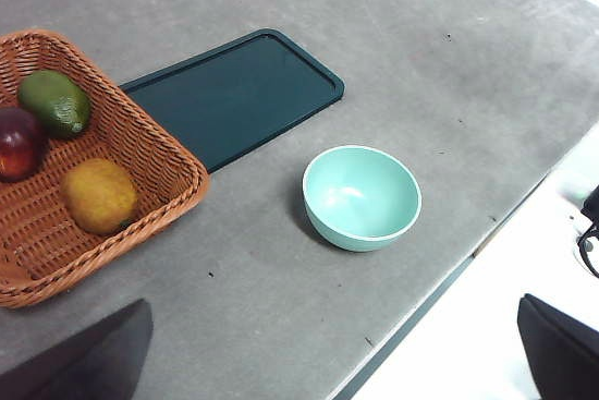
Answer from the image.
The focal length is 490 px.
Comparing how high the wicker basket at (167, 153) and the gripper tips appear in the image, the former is higher.
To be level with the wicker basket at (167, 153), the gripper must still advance 343 mm.
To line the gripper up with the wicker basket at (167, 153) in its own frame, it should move 161 mm left and 58 mm down.
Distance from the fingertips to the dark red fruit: 434 mm.
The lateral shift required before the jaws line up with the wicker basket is 161 mm left.
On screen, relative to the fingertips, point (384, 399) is lower.
